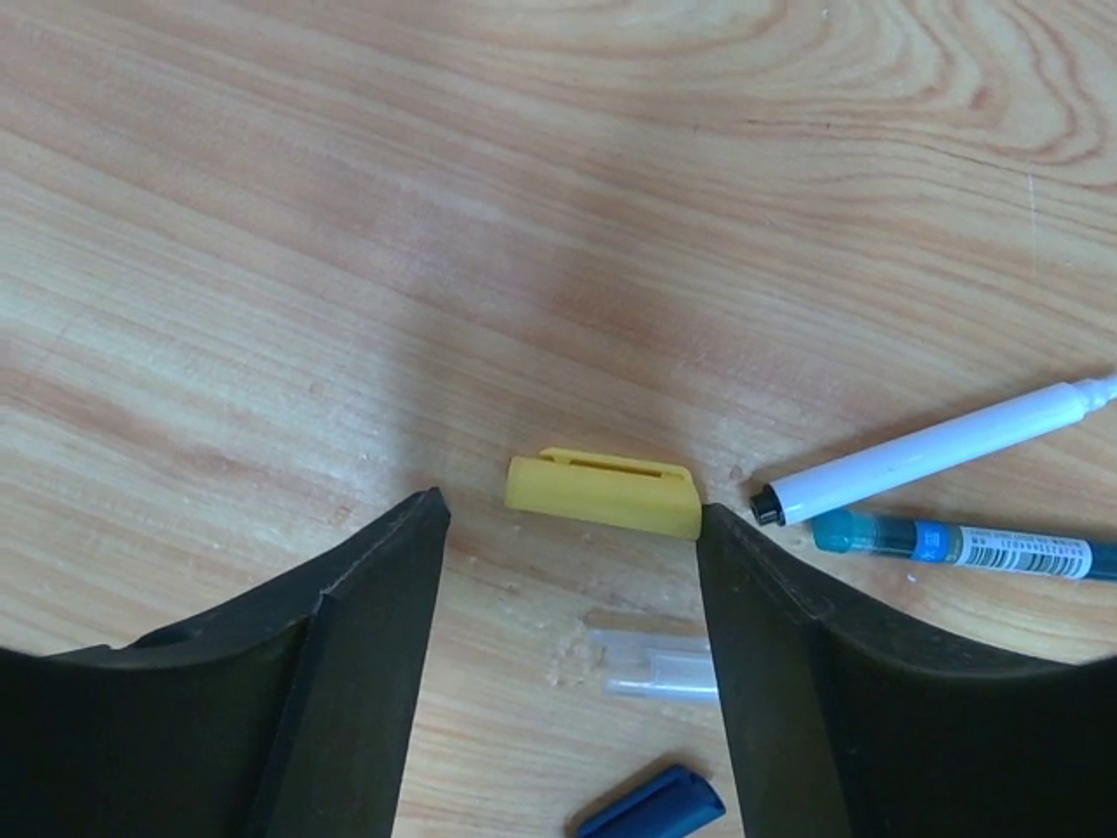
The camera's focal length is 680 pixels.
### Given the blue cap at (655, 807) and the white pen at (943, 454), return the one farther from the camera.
The blue cap is the more distant one.

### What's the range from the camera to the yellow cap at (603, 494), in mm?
I'd estimate 145 mm.

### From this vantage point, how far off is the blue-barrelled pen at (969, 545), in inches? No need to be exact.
That's 6 in.

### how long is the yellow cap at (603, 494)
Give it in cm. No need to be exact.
close to 4 cm

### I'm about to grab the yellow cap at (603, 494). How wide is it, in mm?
It's about 14 mm across.

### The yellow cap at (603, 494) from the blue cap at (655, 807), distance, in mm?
About 82 mm, straight-line.

